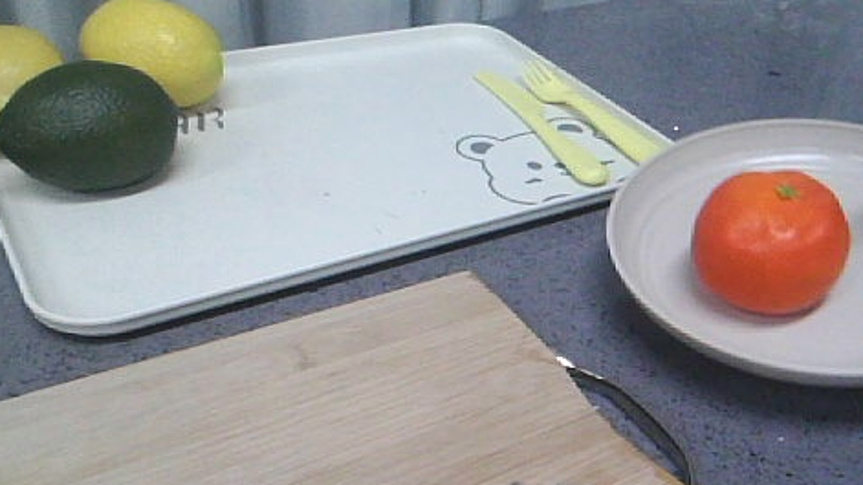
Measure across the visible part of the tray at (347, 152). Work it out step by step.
Real size ≈ 31.9 cm
Edge pixels: (2, 239), (498, 104)
Size in pixels = √((498 − 2)² + (239 − 104)²) = 514 px
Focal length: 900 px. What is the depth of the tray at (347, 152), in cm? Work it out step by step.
Distance = focal length × real size / size in pixels = 900 × 31.9 / 514 = 55.9 cm
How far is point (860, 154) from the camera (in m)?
0.502
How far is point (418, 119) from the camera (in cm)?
59.4
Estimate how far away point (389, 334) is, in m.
0.398
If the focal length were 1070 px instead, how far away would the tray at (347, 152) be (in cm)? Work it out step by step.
Distance = focal length × real size / size in pixels = 1070 × 31.9 / 514 = 66.4 cm
